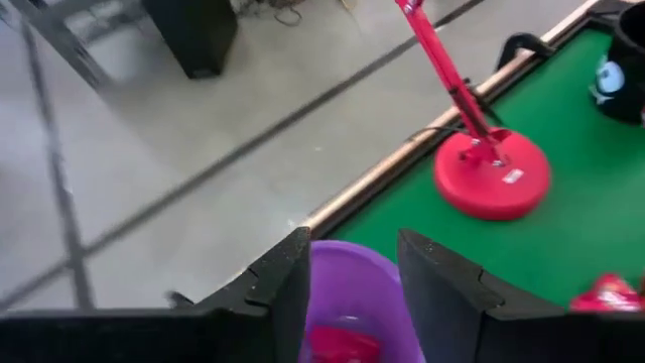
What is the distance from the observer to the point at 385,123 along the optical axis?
1.686 metres

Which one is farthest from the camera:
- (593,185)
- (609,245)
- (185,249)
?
(185,249)

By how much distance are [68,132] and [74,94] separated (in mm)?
443

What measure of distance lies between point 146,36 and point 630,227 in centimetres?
321.2

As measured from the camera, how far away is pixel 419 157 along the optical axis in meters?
0.497

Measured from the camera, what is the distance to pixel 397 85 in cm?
184.1

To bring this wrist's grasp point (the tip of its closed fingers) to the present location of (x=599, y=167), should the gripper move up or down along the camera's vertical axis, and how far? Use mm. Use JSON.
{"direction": "up", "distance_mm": 42}

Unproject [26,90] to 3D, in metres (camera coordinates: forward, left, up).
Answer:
(2.557, 2.362, 0.747)

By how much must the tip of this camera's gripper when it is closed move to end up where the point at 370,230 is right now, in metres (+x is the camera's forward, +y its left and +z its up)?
(0.345, -0.052, -0.044)

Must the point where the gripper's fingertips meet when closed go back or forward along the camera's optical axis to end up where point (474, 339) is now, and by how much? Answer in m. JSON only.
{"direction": "back", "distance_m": 0.047}

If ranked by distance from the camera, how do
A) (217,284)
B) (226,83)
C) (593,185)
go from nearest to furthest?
1. (593,185)
2. (217,284)
3. (226,83)

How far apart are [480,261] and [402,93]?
1.531 metres

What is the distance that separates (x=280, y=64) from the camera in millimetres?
2171

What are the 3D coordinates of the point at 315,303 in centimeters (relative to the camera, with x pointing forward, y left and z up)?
(36.1, 1.1, -13.1)

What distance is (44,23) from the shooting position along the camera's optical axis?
2.029 m

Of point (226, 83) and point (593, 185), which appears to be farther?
point (226, 83)

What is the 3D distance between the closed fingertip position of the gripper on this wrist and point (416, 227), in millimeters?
357

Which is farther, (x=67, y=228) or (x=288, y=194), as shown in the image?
(x=67, y=228)

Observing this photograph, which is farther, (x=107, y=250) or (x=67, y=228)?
(x=67, y=228)

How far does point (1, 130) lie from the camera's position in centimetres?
230.0

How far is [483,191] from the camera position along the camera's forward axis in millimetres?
429

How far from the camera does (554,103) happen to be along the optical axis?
523 mm

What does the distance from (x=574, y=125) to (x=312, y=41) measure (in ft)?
6.653

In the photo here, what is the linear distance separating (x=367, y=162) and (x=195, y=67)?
139.1 cm

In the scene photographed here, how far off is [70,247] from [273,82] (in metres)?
1.425

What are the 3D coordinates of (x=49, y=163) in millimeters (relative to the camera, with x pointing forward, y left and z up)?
(2011, 1715, 130)

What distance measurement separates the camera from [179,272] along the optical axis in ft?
4.642
